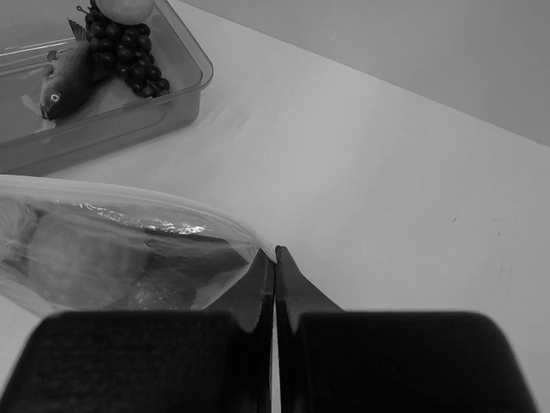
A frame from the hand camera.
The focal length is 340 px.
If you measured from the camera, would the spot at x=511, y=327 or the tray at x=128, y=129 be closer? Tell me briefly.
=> The spot at x=511, y=327, by the look of it.
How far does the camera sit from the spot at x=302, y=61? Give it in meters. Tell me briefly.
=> 0.586 metres or so.
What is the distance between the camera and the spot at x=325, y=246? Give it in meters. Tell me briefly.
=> 0.409 metres or so.
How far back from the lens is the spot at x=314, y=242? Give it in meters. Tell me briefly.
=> Close to 0.411 metres.
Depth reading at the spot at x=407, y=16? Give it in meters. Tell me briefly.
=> 0.490 metres from the camera.
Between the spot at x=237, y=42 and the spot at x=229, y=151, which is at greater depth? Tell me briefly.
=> It would be the spot at x=237, y=42.
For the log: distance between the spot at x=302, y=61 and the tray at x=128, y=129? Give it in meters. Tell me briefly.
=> roughly 0.319 metres
